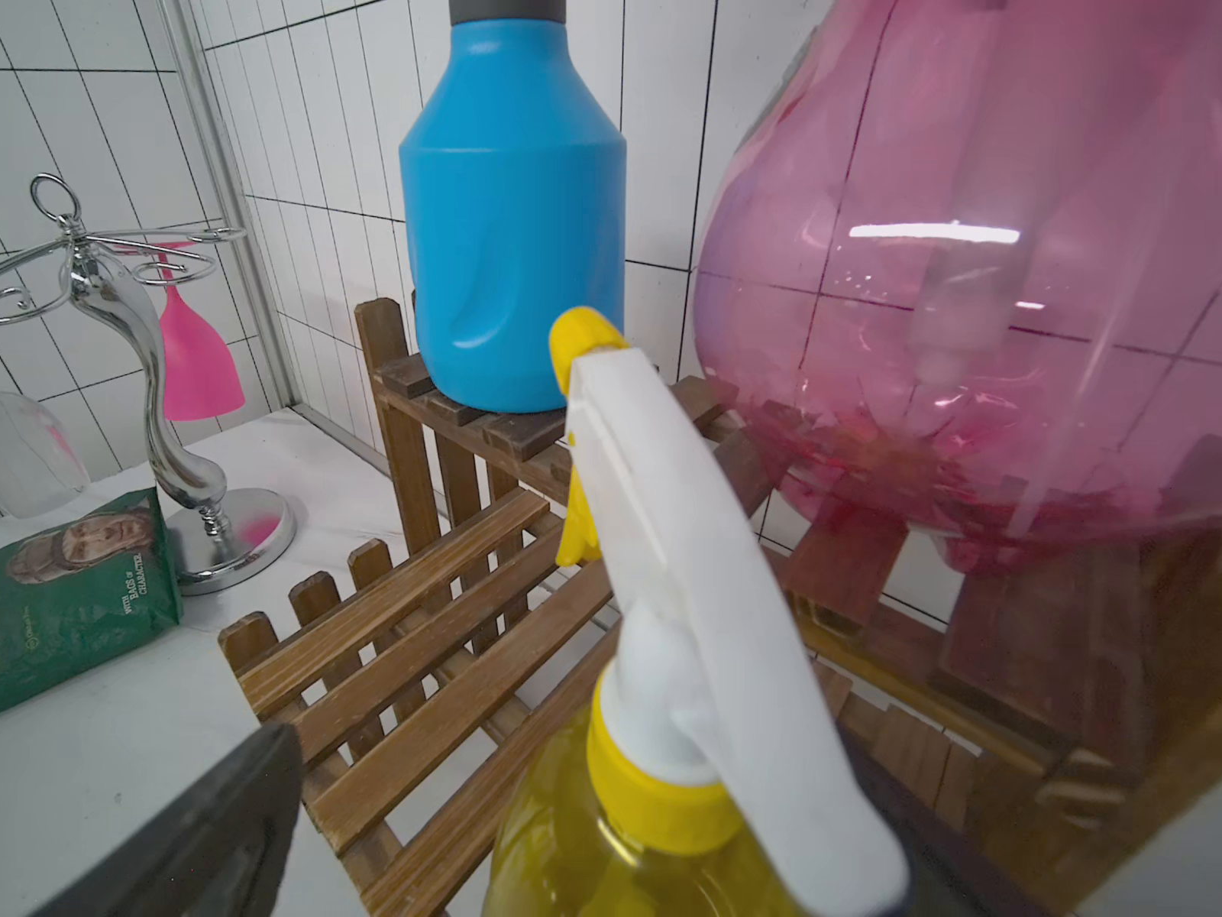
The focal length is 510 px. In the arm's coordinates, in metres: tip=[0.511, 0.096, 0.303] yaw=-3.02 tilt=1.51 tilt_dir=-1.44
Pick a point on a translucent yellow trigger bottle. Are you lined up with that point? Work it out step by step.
Translucent yellow trigger bottle: at (700, 743)
Spot straight below the gripper: (551, 826)
Error right in the image ≈ 0.019 m
Error up in the image ≈ -0.015 m (as if seen from straight overhead; perspective puts the point's pixel above the landing spot)
Image right, in the arm's axes = (cos(yaw), sin(yaw)) = (cos(-3.02), sin(-3.02)) = (-0.993, -0.121)
Image up, in the arm's axes = (-sin(yaw), cos(yaw)) = (0.121, -0.993)
Move = error right × image right + error up × image up = 0.019 × (-0.993, -0.121) + (-0.015) × (0.121, -0.993) = (-0.021, 0.013) m
Goal = tip + move = (0.511, 0.096) + (-0.021, 0.013) = (0.490, 0.109) m
Length of the move = √((-0.021)² + 0.013²) = 0.025 m
Lined up (within 0.02 m)? 0.025 ≥ 0.02, so no
